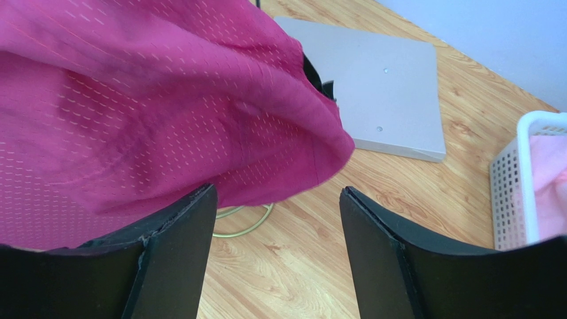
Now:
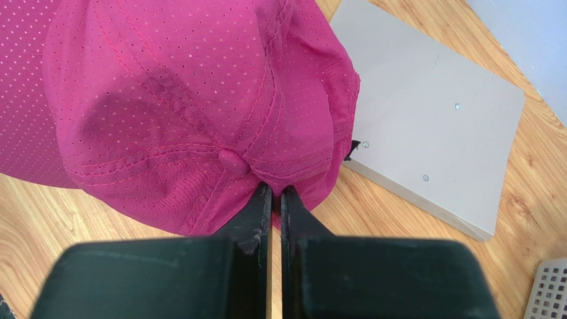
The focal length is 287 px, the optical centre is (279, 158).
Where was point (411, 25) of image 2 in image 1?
[331, 24]
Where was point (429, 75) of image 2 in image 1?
[357, 55]
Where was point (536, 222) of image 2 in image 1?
[477, 134]
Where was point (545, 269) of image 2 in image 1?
[493, 165]
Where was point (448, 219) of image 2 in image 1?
[408, 153]
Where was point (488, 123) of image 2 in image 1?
[413, 75]
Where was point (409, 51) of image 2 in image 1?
[336, 43]
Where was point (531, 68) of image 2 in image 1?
[430, 25]
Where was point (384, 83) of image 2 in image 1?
[324, 72]
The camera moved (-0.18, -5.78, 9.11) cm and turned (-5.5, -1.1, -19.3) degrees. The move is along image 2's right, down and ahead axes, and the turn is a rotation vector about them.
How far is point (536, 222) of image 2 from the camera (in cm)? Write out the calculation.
In image 1: (477, 134)
Lens distortion: small
With the camera's turn undone = (477, 134) rotated by (5.5, 1.1, 19.3) degrees = (487, 175)
Parallax in x = 487 - 536 = -49 px
Pixels from centre = 487 - 279 = 208 px
Depth = (focal length * move right - pixels from centre * move ahead) / parallax = (287 * (-0.18) - 208 * 9.11) / (-49) = (-51.66 - 1894.88) / (-49) = -1946.54 / (-49) = 39.7 cm
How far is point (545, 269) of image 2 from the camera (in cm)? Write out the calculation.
In image 1: (493, 165)
Lens distortion: small
With the camera's turn undone = (493, 165) rotated by (5.5, 1.1, 19.3) degrees = (490, 210)
Parallax in y = 210 - 269 = -59 px
Pixels from centre = 210 - 158 = 52 px
Depth = (focal length * move down - pixels from centre * move ahead) / parallax = (287 * (-5.78) - 52 * 9.11) / (-59) = (-1658.86 - 473.72) / (-59) = -2132.58 / (-59) = 36.1 cm
